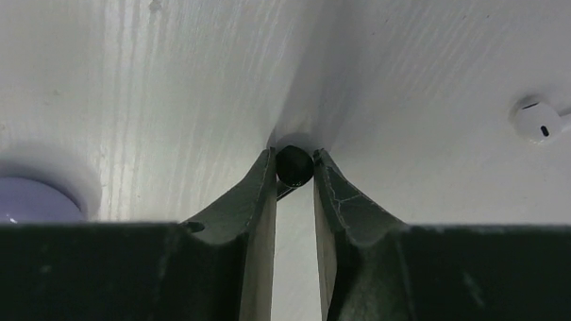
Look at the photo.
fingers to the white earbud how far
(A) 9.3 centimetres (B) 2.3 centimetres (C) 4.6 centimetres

A

